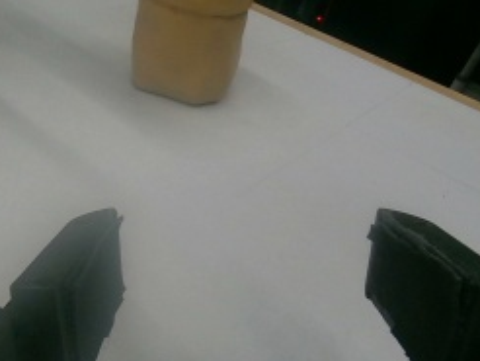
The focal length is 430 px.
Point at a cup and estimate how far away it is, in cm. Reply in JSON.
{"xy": [190, 41], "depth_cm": 24.3}
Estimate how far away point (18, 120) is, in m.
0.223
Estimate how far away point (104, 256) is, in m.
0.085
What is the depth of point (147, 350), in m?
0.140
